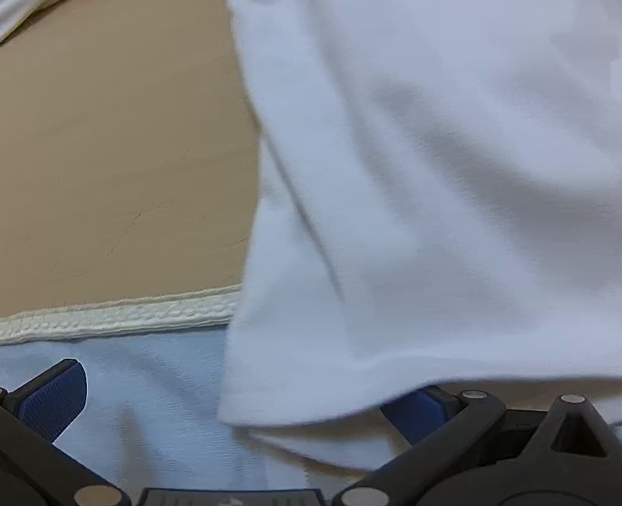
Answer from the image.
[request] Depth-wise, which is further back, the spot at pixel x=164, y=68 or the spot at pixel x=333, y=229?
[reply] That would be the spot at pixel x=164, y=68.
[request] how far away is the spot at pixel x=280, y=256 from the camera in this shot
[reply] Depth: 17.2 cm.
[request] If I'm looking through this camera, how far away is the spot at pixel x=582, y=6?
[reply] Roughly 18.6 cm.
